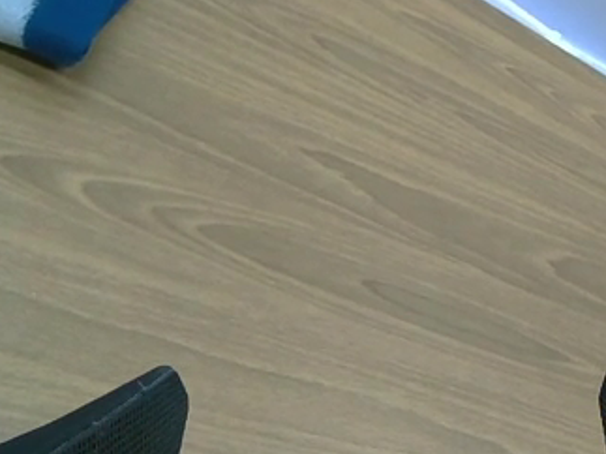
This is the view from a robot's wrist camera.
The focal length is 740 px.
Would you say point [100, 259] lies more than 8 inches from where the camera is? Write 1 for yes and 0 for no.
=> 1
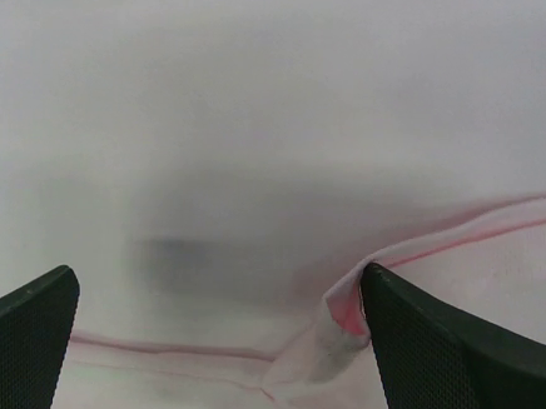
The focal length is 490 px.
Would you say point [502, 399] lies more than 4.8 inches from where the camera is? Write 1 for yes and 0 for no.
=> 0
